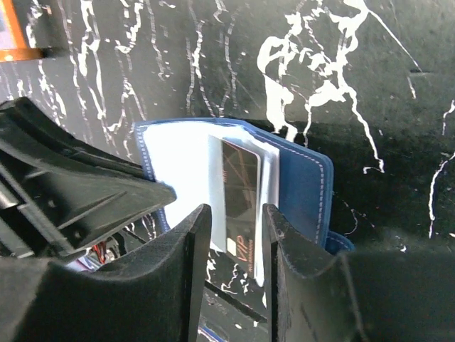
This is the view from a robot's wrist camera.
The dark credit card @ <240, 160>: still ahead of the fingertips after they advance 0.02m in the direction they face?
Yep
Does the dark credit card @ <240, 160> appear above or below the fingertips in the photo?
Above
